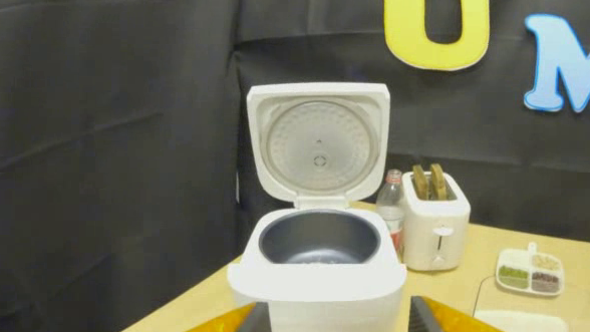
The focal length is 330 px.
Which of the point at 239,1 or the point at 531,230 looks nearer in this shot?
the point at 531,230

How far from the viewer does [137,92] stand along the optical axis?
0.847m

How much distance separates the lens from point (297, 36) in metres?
1.020

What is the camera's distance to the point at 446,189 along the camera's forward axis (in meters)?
0.723

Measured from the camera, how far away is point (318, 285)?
372 millimetres

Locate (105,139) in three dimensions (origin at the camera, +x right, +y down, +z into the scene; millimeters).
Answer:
(-536, -83, 785)

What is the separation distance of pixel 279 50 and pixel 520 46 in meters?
0.788

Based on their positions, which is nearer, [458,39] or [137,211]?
[458,39]

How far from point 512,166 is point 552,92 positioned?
0.275 m

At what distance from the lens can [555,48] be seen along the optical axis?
1.973 feet

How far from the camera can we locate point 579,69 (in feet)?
1.886

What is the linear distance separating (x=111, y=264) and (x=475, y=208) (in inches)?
44.26

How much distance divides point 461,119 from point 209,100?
822mm

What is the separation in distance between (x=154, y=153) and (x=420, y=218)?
30.71 inches

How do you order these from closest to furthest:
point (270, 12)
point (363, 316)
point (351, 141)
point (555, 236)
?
1. point (363, 316)
2. point (351, 141)
3. point (555, 236)
4. point (270, 12)

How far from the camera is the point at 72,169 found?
2.316 feet

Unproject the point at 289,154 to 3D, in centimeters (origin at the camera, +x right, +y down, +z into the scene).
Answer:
(-1.1, -2.4, 62.3)

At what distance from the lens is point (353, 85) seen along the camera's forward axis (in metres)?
0.545

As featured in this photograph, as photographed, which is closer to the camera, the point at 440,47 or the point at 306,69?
the point at 440,47

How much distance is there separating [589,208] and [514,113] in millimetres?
418

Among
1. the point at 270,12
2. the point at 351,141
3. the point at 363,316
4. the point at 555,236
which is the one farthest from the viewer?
the point at 270,12

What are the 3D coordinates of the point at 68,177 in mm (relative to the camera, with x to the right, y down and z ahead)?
(-610, 30, 697)

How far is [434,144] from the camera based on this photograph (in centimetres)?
88.1
